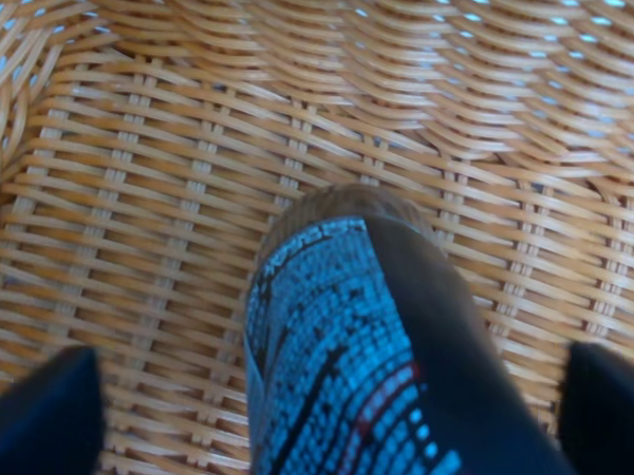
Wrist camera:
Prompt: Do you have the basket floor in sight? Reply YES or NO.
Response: YES

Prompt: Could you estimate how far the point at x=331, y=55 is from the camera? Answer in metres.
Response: Its depth is about 0.161m.

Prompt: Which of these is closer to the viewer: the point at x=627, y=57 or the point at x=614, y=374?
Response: The point at x=614, y=374, it seems.

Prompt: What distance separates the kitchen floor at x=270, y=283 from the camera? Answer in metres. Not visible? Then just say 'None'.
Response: None

